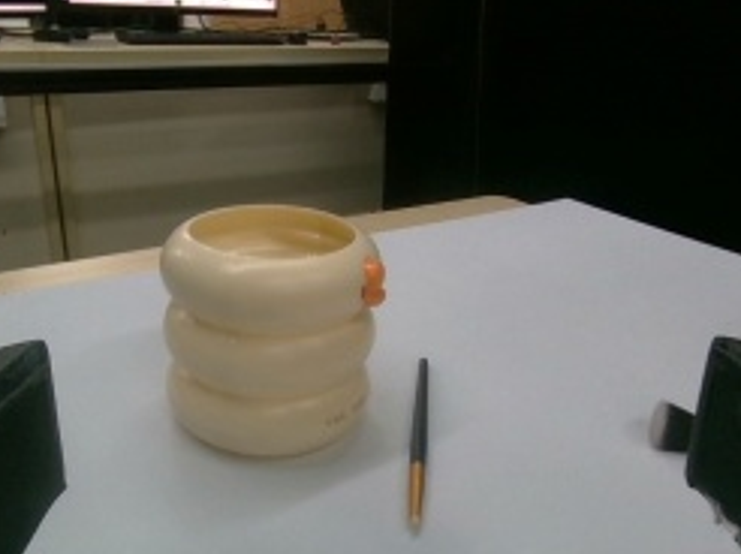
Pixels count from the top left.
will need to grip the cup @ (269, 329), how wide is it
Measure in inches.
4 inches

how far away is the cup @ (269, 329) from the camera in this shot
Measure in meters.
0.28 meters

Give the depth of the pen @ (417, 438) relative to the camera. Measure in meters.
0.32 meters

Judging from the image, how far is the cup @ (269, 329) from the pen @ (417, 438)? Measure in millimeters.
101 millimeters

